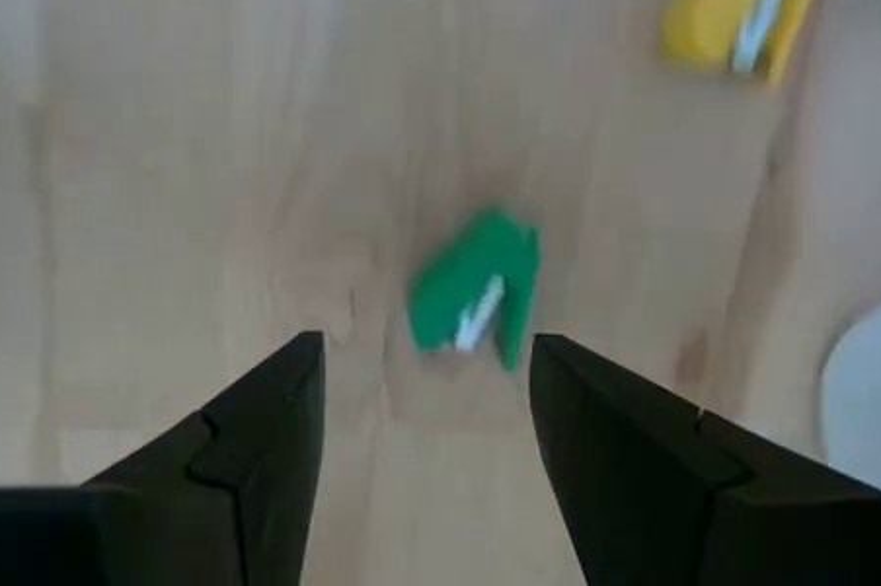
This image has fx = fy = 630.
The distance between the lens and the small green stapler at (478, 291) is 0.16 m.
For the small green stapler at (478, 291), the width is 0.03 m.
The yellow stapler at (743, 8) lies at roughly 0.14 m from the camera.
